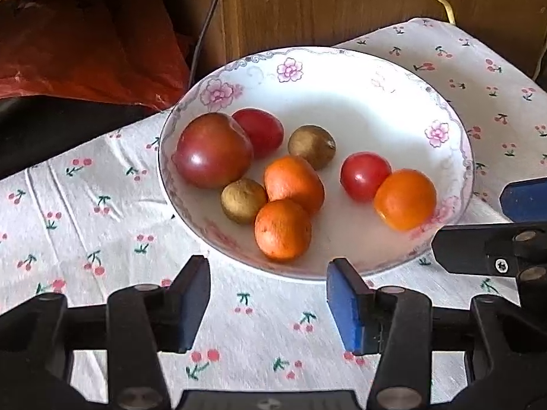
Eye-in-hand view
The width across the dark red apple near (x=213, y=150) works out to 41 millimetres.
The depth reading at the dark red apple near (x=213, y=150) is 230 millimetres.
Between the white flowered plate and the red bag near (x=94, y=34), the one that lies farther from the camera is the red bag.
